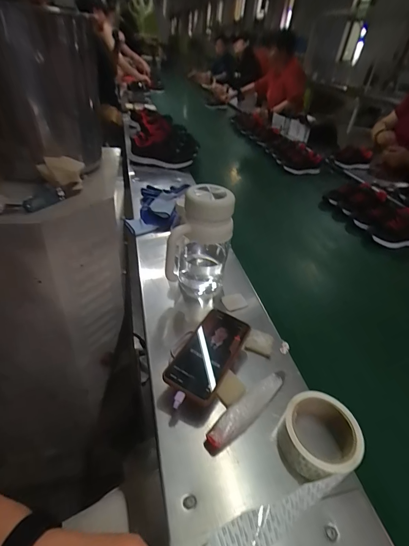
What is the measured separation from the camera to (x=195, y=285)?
609mm

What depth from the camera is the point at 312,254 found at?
3.511 feet

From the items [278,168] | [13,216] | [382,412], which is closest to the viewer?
[13,216]

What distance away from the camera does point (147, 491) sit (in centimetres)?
50.1

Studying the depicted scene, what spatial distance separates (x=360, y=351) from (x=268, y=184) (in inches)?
32.61

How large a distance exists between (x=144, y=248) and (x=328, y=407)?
1.921ft

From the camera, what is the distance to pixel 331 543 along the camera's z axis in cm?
31.8

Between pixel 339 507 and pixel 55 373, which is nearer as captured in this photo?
pixel 339 507

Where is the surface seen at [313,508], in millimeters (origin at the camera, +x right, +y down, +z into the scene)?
(128, 276, 341)

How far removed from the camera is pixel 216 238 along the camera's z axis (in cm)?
53.0

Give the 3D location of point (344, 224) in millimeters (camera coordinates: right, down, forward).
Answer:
(477, -167, 994)

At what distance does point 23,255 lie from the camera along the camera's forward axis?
46.1 centimetres

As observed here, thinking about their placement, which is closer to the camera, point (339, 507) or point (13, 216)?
point (339, 507)

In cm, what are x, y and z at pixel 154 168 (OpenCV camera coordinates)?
(-20.2, -42.6, 118.6)

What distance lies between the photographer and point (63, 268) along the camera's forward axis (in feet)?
1.683

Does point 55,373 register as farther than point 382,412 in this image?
No

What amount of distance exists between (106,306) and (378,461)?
76.1 cm

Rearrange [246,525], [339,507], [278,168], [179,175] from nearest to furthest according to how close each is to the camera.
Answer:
[246,525] → [339,507] → [179,175] → [278,168]

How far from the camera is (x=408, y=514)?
2.145 feet

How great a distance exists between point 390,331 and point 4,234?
2.894ft

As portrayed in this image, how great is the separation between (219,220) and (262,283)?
0.677m

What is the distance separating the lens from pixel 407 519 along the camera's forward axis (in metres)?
0.651

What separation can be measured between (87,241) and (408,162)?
146.1 cm
